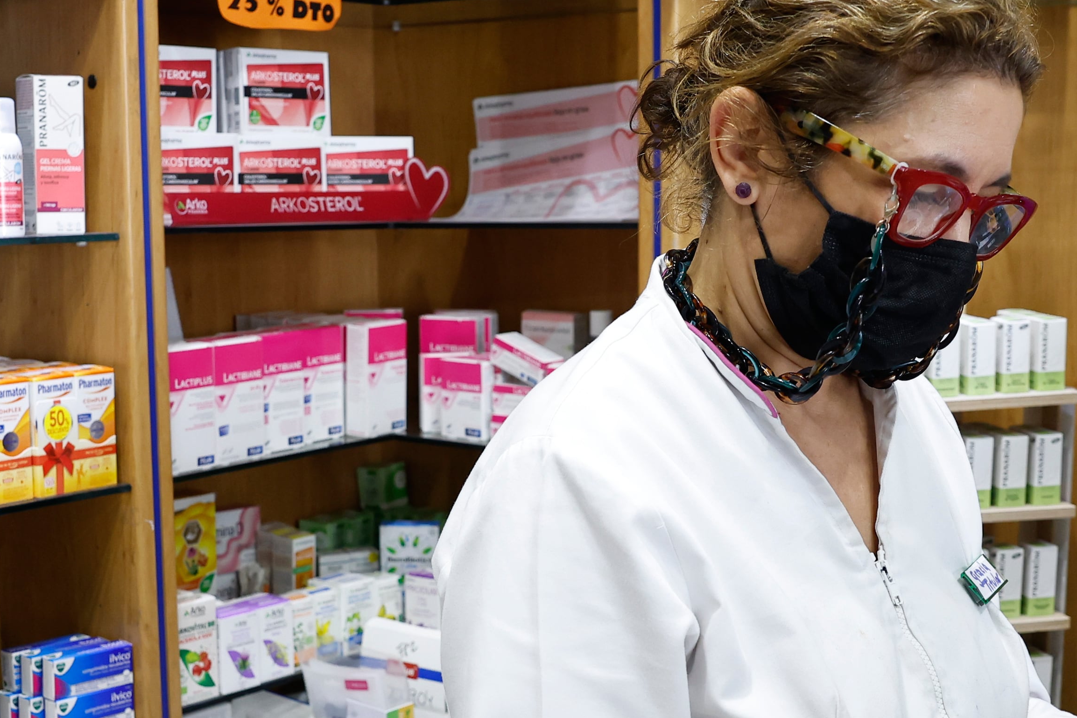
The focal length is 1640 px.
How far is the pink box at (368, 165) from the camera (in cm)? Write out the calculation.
Edges: (323, 158), (413, 158)
Actual size ≈ 18.1 cm
Size in the image = 413 − 323 = 90 px
Distance from the camera = focal length × actual size ÷ size in the image = 1640 × 18.1 ÷ 90 = 329.8 cm
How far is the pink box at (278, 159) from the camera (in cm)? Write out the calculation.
Edges: (234, 160), (322, 159)
Actual size ≈ 16.7 cm
Size in the image = √((322 − 234)² + (160 − 159)²) = 88 px
Distance from the camera = focal length × actual size ÷ size in the image = 1640 × 16.7 ÷ 88 = 311.2 cm
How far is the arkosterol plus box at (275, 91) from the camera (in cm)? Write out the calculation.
Edges: (223, 91), (329, 91)
Actual size ≈ 20.2 cm
Size in the image = 329 − 223 = 106 px
Distance from the camera = focal length × actual size ÷ size in the image = 1640 × 20.2 ÷ 106 = 312.5 cm
